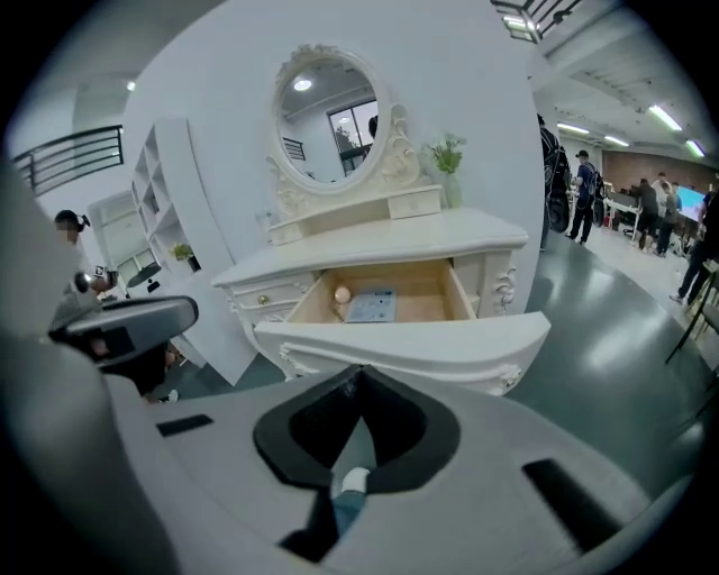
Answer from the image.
distance the surface at x=321, y=186 to the surface at x=430, y=197 (cm)	44.9
the surface at x=271, y=208 z-depth (cm)	76.5
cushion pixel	can't see any cushion
sensor-to-open drawer located at x=388, y=293 distance (cm)	42.1
